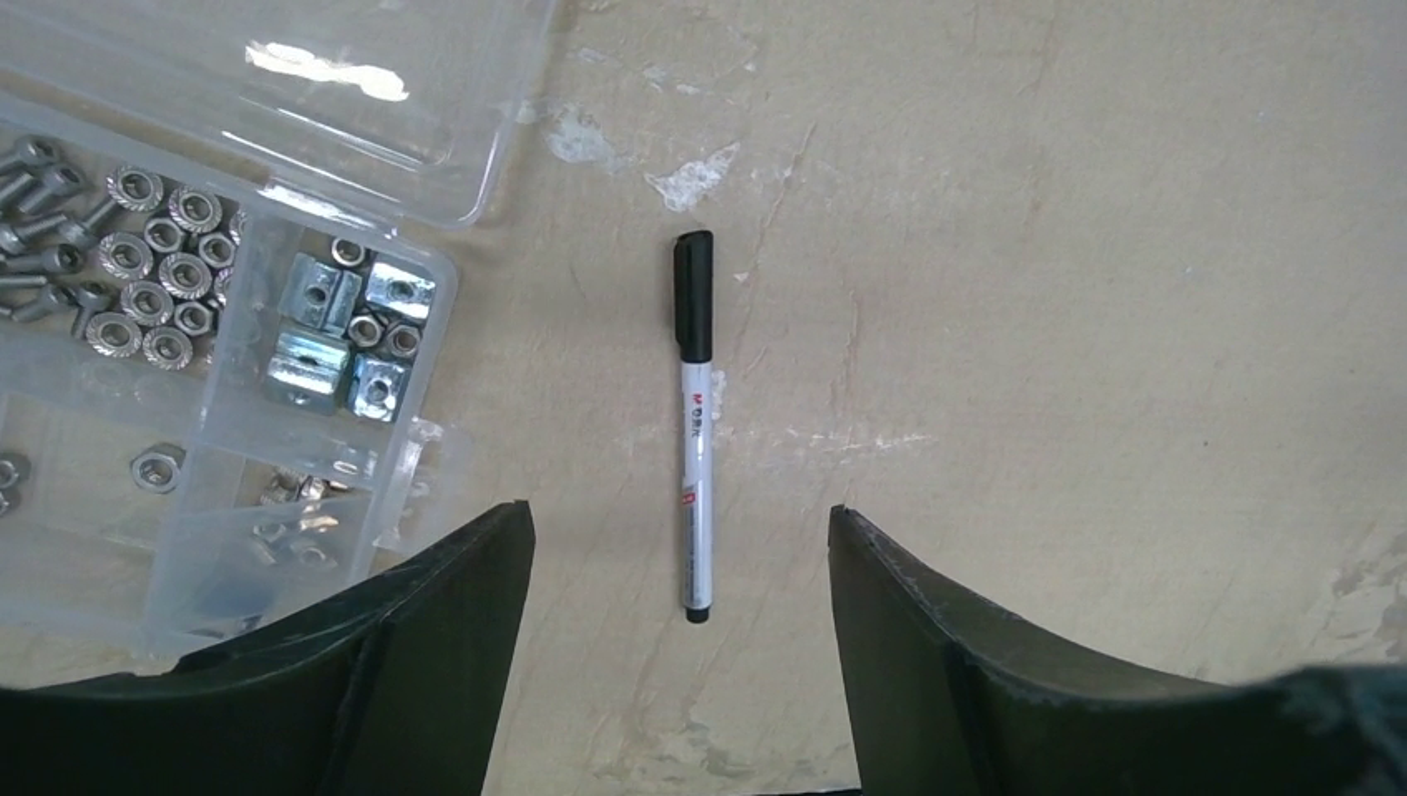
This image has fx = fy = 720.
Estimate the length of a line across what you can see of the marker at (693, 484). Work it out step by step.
Actual span ≈ 14.0 cm
Edge pixels: (693, 232), (693, 622)
Apparent span = 622 − 232 = 390 px
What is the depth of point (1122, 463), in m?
0.290
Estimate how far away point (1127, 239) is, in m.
0.260
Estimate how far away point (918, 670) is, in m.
0.084
